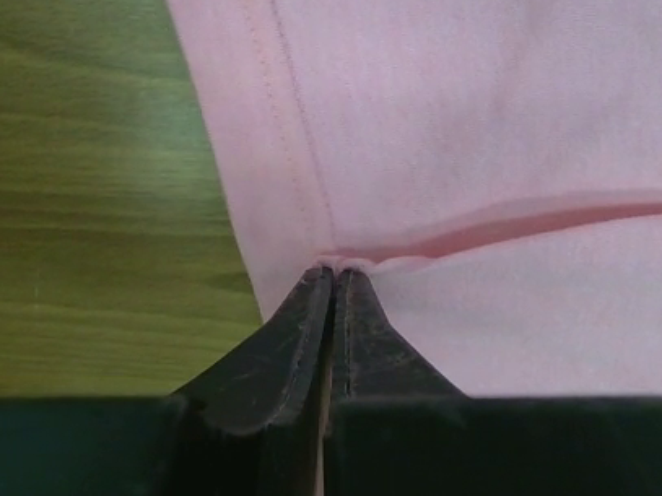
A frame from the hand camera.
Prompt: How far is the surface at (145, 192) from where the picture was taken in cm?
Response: 16.3 centimeters

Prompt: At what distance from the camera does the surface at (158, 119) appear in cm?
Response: 15.4 centimeters

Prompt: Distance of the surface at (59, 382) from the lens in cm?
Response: 19.2 centimeters

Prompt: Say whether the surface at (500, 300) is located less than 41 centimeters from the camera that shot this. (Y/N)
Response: Y

